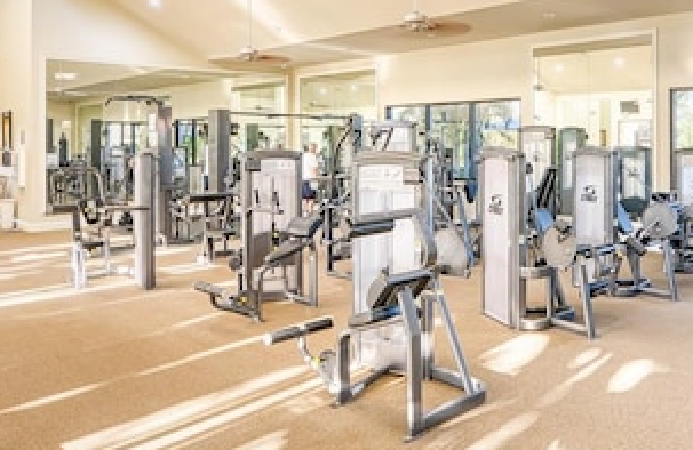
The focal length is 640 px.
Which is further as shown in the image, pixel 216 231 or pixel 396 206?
pixel 216 231

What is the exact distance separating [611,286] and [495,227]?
1.51 meters

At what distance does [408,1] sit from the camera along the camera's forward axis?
8447 millimetres

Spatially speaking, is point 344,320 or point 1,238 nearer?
point 344,320

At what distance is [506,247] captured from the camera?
5.08m

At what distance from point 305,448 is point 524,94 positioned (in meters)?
7.85

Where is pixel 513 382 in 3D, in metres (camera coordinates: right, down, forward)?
(1.03, 0.93, 3.99)

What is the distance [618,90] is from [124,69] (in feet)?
31.5

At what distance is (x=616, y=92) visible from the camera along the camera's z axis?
1226cm

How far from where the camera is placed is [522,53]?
9.74m

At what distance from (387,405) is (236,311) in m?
2.33

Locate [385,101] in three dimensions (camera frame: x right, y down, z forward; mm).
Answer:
(768, -2382, 11948)

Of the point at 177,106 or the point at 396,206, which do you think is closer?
the point at 396,206

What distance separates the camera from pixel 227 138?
30.0 ft

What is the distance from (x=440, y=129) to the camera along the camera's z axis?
36.8 feet

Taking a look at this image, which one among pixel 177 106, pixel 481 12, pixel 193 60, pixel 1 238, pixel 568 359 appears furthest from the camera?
pixel 177 106

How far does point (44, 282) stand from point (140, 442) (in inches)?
177

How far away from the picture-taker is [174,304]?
6129mm

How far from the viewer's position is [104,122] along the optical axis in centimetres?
1427

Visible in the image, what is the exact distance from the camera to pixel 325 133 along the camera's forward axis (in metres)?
12.4

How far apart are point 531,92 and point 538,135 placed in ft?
6.59

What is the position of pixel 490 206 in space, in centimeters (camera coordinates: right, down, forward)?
(118, -17, 515)

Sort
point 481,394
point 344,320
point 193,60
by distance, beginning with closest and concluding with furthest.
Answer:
point 481,394 < point 344,320 < point 193,60
